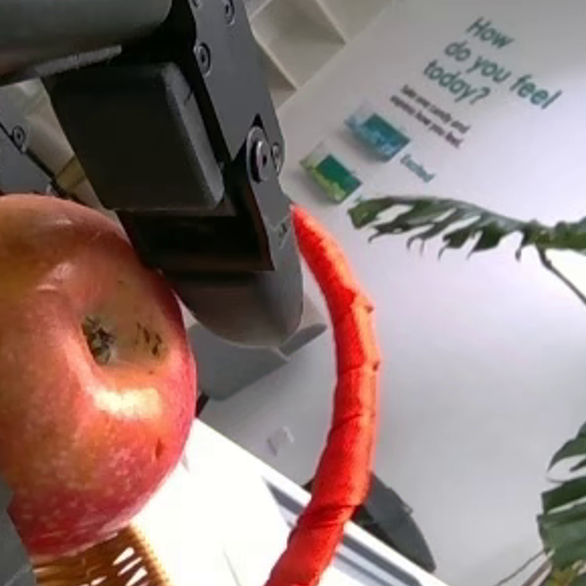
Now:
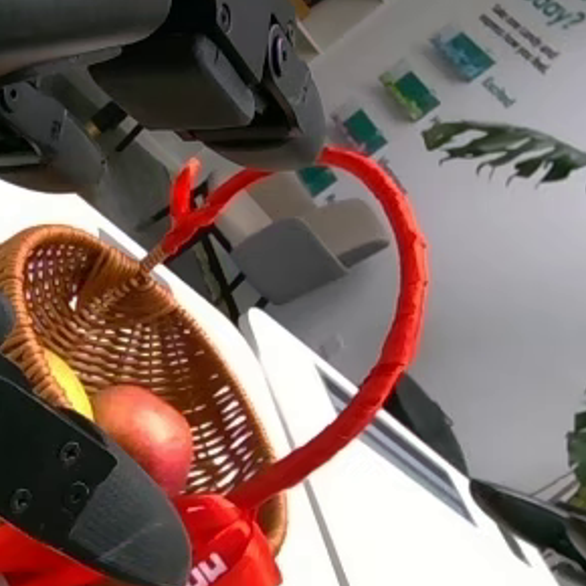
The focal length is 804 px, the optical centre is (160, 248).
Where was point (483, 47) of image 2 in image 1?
[397, 126]
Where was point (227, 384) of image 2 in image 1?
[130, 545]
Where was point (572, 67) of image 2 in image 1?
[484, 139]
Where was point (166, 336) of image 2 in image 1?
hidden
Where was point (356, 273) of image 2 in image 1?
[298, 360]
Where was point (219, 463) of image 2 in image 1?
out of view
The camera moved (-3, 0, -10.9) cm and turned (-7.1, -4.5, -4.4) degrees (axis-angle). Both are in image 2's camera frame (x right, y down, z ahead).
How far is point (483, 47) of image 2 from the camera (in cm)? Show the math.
Match in image 1: (397, 126)
Lens distortion: small
Without the rotation = (397, 126) rotated by (7.1, 4.5, 4.4) degrees = (488, 39)
Disparity in y = 39 − 47 = -8 px, too small to triangulate
Depth by eye ≈ 351.4 cm
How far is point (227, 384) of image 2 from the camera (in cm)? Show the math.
Match in image 1: (130, 545)
Lens distortion: small
Without the rotation = (130, 545) rotated by (7.1, 4.5, 4.4) degrees = (175, 435)
Disparity in x = 175 − 227 = -52 px
Pixels from centre = 175 − 160 = 15 px
Depth = (focal length × move right − pixels from centre × move ahead) ÷ disparity = (804 × (-3) − 15 × (-10.9)) ÷ (-52) = (-2412 − (-163.5)) ÷ (-52) = -2248.5 ÷ (-52) = 43.2 cm
